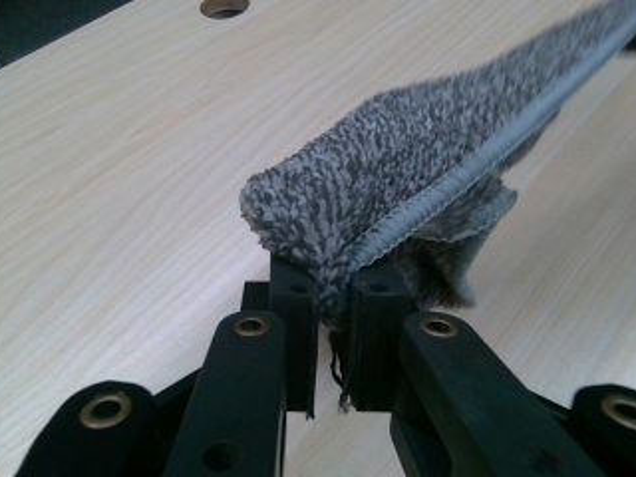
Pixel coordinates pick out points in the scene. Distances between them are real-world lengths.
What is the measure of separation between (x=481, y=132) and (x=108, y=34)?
415 mm

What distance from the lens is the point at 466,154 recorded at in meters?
0.109

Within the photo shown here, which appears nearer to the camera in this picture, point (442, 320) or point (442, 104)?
point (442, 320)

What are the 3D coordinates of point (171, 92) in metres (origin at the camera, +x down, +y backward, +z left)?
(-0.123, -0.352, 0.123)

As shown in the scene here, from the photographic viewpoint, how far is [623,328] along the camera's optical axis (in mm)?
244

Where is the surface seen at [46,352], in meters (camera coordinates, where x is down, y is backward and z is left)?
(0.065, -0.231, 0.154)

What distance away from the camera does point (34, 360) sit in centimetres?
22.8

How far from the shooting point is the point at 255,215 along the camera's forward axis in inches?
3.93

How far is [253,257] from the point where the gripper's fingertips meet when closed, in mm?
157

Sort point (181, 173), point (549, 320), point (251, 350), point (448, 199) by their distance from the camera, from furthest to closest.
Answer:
point (181, 173) > point (549, 320) > point (448, 199) > point (251, 350)

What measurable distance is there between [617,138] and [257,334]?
34.5 centimetres

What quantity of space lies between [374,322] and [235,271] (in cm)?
18.8

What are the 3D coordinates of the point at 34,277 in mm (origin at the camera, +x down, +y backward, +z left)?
(24, -256, 178)

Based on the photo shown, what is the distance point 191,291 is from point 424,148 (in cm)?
18.6

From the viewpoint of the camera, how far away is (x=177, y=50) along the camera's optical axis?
1.262ft

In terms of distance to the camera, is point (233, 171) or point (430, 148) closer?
point (430, 148)

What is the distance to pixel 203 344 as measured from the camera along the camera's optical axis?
23.5 centimetres

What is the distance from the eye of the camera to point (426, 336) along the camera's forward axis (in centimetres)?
7.4

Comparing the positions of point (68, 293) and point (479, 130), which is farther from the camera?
point (68, 293)

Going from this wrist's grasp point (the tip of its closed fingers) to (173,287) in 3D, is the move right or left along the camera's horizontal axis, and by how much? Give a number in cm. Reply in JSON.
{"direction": "left", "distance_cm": 8.7}

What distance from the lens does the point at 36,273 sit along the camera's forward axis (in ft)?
0.847

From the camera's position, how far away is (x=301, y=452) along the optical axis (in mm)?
208

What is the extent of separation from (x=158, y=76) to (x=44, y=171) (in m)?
0.126

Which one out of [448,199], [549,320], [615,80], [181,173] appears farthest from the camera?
[615,80]

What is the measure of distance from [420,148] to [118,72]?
354 millimetres

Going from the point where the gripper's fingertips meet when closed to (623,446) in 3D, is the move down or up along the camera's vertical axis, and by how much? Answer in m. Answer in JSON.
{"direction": "down", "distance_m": 0.018}

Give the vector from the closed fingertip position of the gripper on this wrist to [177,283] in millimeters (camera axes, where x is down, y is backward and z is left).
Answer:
(20, -141, 85)
